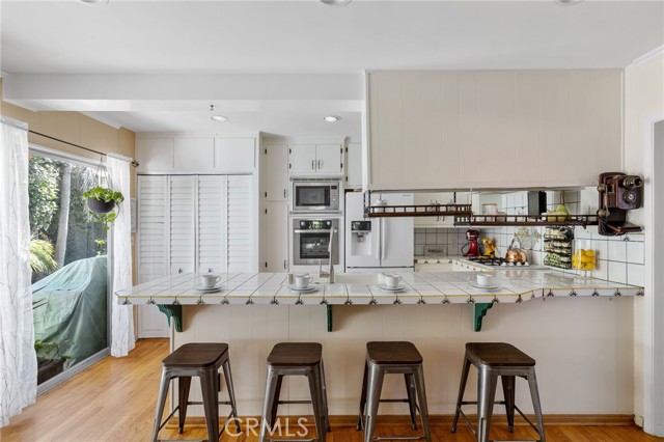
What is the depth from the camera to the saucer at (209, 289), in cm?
213.9
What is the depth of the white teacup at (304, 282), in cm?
213.3
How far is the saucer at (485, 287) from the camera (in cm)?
215.2
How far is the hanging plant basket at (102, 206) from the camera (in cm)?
315.0
